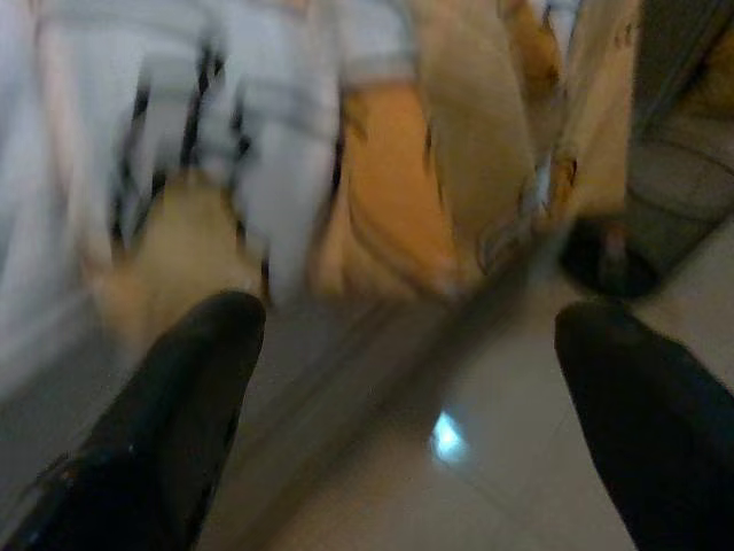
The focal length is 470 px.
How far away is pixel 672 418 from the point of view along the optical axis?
65 millimetres

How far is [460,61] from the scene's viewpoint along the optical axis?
1.078 feet

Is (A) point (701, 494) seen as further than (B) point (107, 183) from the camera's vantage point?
No

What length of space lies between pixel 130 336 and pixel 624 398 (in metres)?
0.190

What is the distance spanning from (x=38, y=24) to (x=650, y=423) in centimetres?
26.6

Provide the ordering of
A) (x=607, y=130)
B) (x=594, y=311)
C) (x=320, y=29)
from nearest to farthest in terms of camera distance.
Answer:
(x=594, y=311)
(x=320, y=29)
(x=607, y=130)

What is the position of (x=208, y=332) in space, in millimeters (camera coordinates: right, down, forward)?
(-28, 10, 79)

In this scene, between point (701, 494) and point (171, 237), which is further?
point (171, 237)

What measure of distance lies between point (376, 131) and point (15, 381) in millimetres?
199

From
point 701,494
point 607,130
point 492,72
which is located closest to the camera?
point 701,494

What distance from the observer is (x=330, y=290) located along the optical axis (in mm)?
284

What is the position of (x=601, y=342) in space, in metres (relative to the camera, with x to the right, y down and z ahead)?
(0.042, 0.012, 0.084)

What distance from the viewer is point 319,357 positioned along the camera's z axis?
1.241 ft

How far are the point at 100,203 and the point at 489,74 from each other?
0.276 metres

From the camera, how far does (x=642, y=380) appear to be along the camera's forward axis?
0.072 m

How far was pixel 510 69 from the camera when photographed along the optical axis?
35.1cm

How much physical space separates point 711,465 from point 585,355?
3.2 cm

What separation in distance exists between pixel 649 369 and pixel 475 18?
12.66 inches

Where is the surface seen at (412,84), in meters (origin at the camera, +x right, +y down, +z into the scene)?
(0.022, -0.102, 0.250)

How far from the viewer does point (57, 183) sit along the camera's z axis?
188 mm

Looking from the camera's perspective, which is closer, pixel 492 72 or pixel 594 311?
pixel 594 311

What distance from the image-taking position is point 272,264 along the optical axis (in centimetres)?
25.1

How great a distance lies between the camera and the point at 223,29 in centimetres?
23.4
